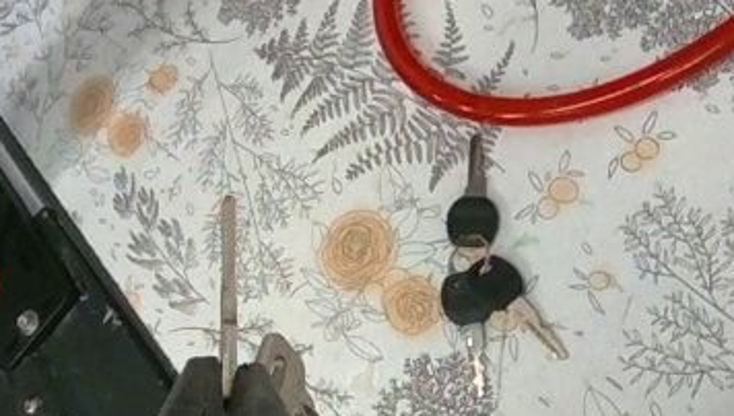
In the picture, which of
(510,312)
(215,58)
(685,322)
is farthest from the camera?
(215,58)

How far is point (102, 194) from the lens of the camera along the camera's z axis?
1.701ft

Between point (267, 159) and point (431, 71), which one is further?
point (267, 159)

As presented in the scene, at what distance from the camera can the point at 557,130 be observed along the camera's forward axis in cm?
41.1

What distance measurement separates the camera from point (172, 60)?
52.5cm

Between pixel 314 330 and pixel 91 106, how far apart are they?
22.2 centimetres

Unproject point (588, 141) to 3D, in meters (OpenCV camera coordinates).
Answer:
(0.093, -0.028, 0.404)

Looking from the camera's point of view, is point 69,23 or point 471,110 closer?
point 471,110

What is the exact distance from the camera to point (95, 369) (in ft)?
1.574

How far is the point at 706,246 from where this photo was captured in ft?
1.218

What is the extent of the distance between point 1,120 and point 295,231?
0.845 feet

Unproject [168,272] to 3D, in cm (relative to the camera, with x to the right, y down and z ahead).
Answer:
(-11.0, 3.6, 48.1)

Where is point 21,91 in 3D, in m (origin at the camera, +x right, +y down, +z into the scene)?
(-0.232, -0.079, 0.579)

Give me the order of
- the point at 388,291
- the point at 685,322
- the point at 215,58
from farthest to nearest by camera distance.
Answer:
1. the point at 215,58
2. the point at 388,291
3. the point at 685,322

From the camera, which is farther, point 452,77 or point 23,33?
point 23,33

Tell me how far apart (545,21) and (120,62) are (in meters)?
0.260

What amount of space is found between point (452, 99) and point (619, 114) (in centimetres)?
7.3

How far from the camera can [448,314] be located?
0.400 metres

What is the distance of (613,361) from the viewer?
372 mm

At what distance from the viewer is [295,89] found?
1.571 feet

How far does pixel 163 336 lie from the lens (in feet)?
1.540

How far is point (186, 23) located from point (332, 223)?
0.170 m

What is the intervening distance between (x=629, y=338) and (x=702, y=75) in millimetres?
113
